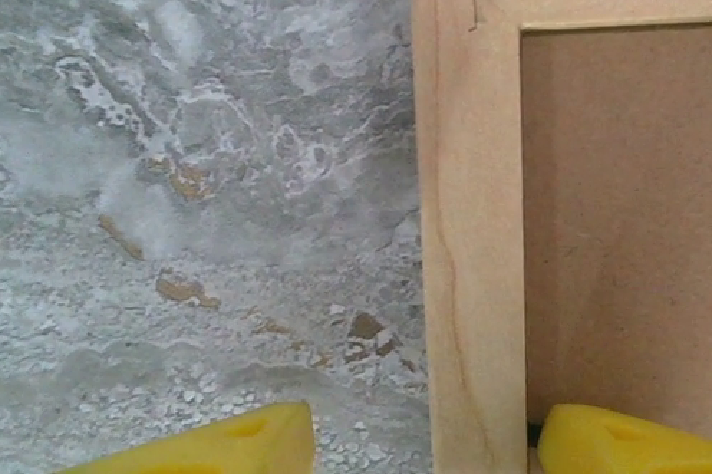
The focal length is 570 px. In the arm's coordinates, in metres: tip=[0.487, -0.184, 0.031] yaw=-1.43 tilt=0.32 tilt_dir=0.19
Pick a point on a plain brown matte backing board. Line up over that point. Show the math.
Plain brown matte backing board: at (704, 160)
Where the gripper would land: (437, 424)
Offset right in the picture: about 0.044 m
Offset up in the picture: about 0.045 m
Picture right, in the arm's axes = (cos(yaw), sin(yaw)) = (cos(-1.43), sin(-1.43)) = (0.140, -0.990)
Picture up, in the arm's axes = (-sin(yaw), cos(yaw)) = (0.990, 0.140)
Move = offset right * picture right + offset up * picture up = 0.044 * (0.140, -0.990) + 0.045 * (0.990, 0.140) = (0.051, -0.037) m
New position = tip + move = (0.487, -0.184) + (0.051, -0.037) = (0.538, -0.221) m
Distance to move = sqrt(0.051^2 + (-0.037)^2) = 0.063 m
Lined up before the move (within 0.02 m)? 0.063 >= 0.02, so no
